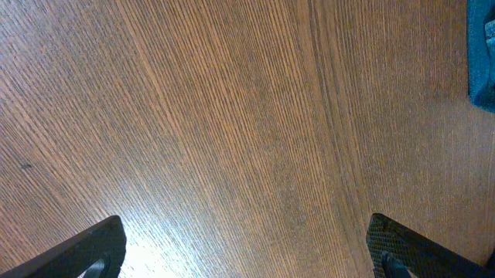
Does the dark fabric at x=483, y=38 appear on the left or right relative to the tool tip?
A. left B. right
B.
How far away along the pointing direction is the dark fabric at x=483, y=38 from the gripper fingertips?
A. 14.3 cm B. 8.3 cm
A.
